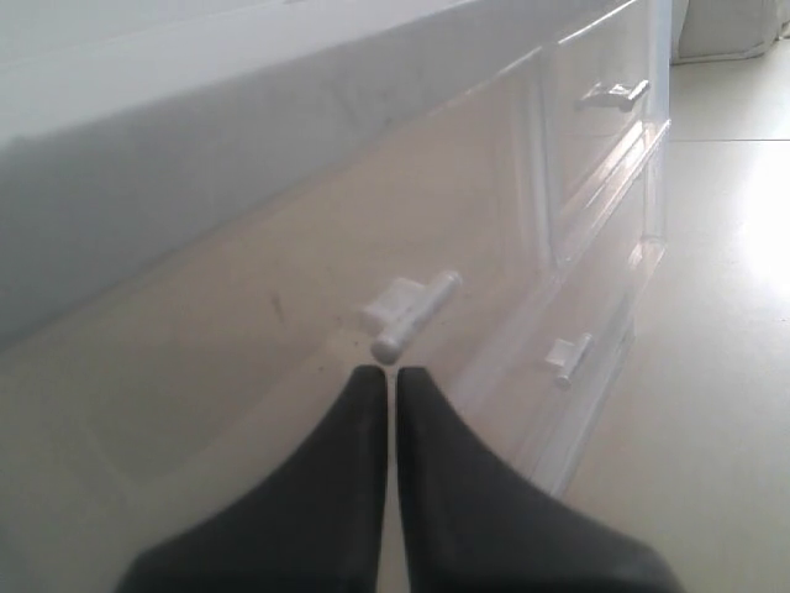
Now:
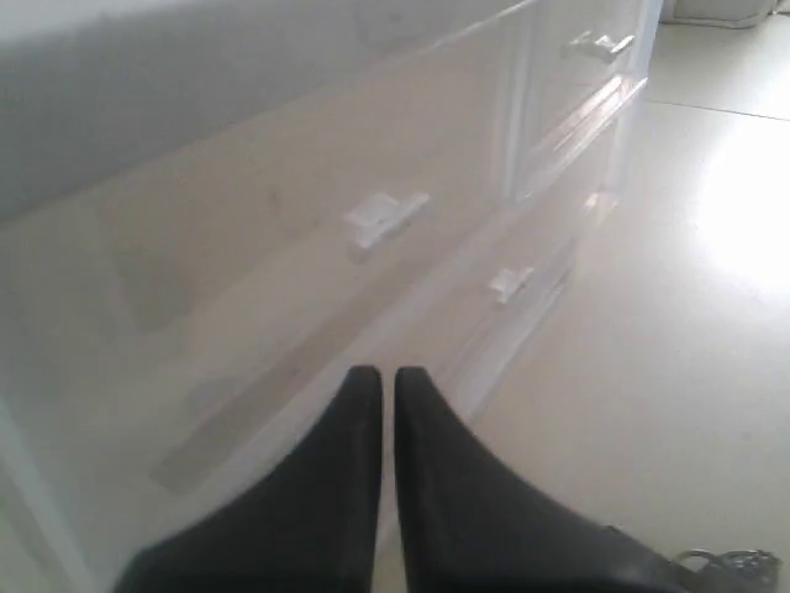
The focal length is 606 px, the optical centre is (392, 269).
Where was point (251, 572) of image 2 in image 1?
on the gripper
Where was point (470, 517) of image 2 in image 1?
on the gripper
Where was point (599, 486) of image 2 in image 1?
[736, 561]
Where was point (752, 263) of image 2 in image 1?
out of view
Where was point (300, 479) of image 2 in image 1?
on the gripper
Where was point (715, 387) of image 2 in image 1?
out of view
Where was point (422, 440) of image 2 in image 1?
on the gripper
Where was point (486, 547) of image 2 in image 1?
on the gripper
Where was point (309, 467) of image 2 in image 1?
on the gripper
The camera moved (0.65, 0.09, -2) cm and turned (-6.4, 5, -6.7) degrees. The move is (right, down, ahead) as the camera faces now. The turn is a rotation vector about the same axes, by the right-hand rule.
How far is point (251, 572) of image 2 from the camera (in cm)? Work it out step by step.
In image 1: it moves with the camera, so can't triangulate
Depth ≈ 5.1 cm
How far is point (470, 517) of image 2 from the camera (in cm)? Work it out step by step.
In image 1: it moves with the camera, so can't triangulate
Depth ≈ 6.3 cm
